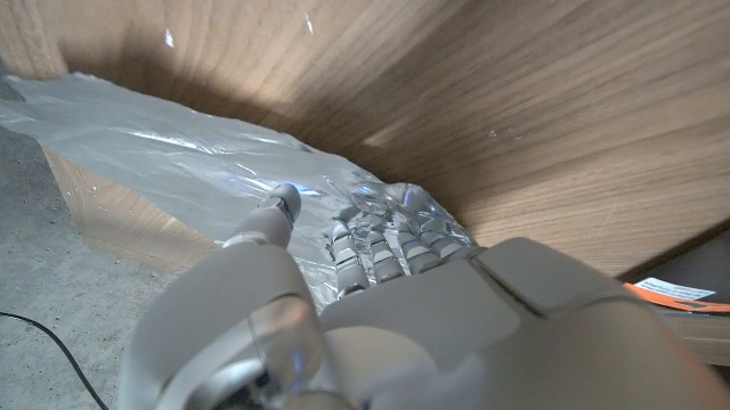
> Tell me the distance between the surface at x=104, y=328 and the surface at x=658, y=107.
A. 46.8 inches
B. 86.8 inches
A
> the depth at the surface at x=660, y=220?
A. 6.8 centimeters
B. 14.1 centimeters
B
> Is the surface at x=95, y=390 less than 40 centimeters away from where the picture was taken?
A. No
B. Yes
A
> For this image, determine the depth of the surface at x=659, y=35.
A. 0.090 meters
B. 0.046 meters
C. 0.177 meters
A
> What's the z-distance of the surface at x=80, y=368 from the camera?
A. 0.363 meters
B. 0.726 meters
B
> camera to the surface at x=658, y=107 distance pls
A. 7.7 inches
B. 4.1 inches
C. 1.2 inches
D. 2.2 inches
B
